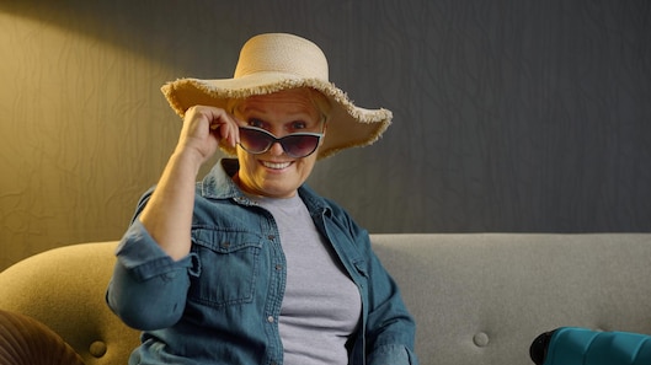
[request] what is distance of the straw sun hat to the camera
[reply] 1.92 m from the camera.
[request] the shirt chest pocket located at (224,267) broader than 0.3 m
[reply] no
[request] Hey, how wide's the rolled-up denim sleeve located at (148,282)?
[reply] My estimate is 0.17 m.
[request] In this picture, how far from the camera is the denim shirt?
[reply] Roughly 1.85 m from the viewpoint.
